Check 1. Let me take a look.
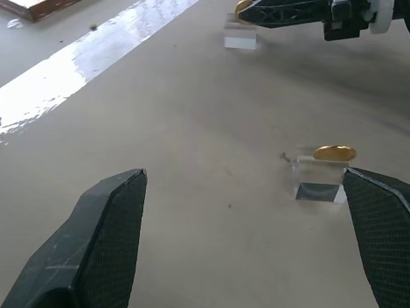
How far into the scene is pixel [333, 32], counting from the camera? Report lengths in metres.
0.265 m
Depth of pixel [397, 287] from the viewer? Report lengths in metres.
0.072 m
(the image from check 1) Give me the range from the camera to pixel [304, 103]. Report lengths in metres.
0.251 m
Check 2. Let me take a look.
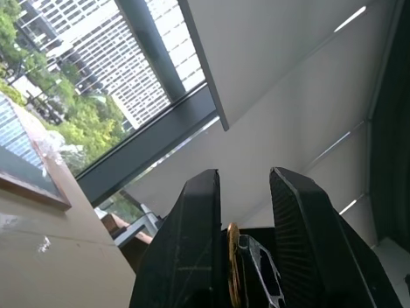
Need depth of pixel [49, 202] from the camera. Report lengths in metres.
0.536 m
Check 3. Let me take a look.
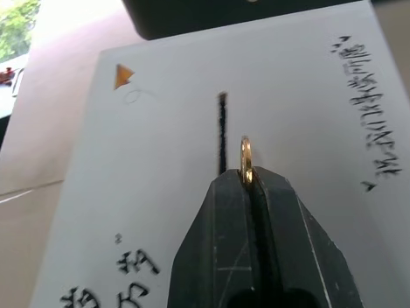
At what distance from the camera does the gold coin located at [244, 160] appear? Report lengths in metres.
0.097 m
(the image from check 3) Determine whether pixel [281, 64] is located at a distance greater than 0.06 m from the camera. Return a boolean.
True
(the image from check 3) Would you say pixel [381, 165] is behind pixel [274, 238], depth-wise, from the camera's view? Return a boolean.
True
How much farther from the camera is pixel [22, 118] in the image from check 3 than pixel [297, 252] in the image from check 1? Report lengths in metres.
0.192 m
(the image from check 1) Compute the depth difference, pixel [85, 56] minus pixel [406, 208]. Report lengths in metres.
0.224 m
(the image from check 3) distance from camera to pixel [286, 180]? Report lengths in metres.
0.083 m
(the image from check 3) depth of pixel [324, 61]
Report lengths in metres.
0.136 m
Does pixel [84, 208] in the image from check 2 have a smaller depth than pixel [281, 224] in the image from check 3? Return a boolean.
False
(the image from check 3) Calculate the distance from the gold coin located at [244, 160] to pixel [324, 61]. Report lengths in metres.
0.066 m
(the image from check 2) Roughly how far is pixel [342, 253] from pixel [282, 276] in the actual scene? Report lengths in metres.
0.022 m
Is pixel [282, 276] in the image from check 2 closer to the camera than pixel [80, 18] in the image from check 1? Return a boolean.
True
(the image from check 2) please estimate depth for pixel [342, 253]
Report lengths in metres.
0.063 m
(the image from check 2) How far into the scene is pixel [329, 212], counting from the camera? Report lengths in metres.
0.072 m
